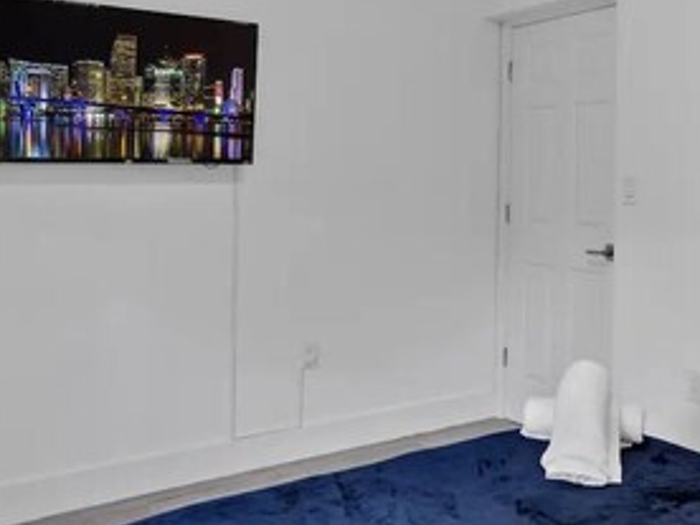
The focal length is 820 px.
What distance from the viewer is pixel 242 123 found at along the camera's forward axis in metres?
3.50

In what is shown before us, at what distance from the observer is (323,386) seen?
3.92 meters

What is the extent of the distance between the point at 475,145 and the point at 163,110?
1.69 meters

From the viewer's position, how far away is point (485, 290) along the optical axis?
439cm

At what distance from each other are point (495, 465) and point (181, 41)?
6.89ft

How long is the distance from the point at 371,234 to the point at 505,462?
1993 millimetres

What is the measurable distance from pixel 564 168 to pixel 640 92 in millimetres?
714

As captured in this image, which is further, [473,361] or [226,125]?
[473,361]

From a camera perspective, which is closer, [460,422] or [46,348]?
[46,348]

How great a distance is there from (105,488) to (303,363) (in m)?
0.93

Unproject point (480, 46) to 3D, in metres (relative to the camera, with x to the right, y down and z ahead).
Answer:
(0.69, -1.14, 4.21)

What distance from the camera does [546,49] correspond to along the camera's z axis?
4060 mm

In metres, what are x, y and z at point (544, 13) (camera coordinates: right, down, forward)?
(0.99, -1.26, 3.99)

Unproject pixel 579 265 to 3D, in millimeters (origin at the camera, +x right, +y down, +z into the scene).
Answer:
(1129, 10, 3939)

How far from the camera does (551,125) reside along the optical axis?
4.06m

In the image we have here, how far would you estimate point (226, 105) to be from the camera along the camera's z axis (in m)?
3.45

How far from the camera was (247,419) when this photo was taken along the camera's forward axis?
3729 millimetres

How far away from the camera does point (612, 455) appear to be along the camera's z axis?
206 cm

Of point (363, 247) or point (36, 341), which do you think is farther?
point (363, 247)

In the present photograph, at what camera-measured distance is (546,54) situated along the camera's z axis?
406cm

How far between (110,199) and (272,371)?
40.6 inches
